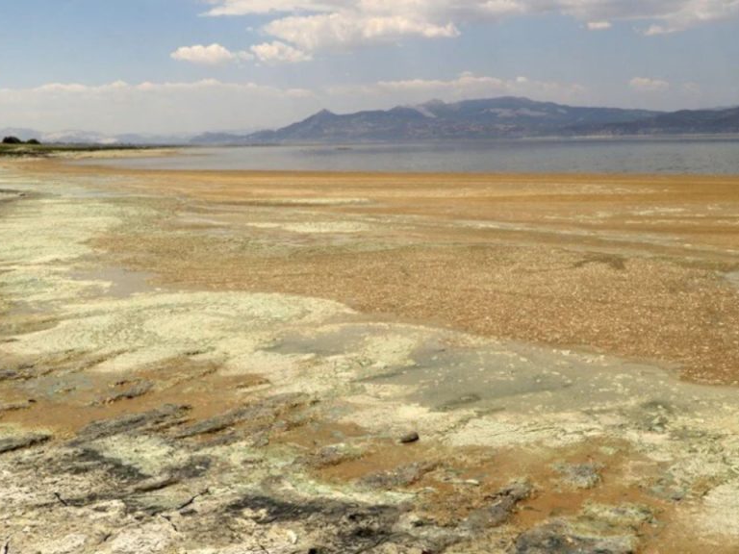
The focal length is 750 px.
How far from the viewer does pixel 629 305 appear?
1320cm

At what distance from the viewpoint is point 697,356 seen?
400 inches

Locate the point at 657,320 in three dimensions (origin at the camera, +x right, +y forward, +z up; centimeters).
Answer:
(459, 1209, -70)

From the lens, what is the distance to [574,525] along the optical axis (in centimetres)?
567

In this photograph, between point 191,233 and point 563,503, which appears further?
point 191,233

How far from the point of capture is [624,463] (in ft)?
22.4

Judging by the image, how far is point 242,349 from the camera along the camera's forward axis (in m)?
10.7

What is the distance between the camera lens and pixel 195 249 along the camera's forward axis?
66.3 ft

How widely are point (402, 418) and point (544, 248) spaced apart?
1242 centimetres

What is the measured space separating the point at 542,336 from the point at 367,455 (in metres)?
5.02

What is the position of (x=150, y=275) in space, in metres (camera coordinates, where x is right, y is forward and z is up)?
(-4.82, 16.35, 0.03)

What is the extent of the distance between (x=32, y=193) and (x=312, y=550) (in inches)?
1515

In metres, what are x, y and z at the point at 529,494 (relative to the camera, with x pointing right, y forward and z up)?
(1.31, 6.18, -1.78)

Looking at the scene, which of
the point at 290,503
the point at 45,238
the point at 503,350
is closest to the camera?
the point at 290,503

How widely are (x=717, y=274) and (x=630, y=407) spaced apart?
901 centimetres

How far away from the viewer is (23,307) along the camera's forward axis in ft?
43.3

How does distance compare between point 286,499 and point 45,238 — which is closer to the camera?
point 286,499

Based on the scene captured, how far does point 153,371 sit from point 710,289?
10480 millimetres

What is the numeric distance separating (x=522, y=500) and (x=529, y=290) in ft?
28.5

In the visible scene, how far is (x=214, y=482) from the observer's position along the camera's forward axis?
6.32 meters

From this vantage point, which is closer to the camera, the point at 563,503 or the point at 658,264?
the point at 563,503

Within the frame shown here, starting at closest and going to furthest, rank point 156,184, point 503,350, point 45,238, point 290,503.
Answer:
point 290,503 < point 503,350 < point 45,238 < point 156,184

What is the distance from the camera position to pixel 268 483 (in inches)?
250
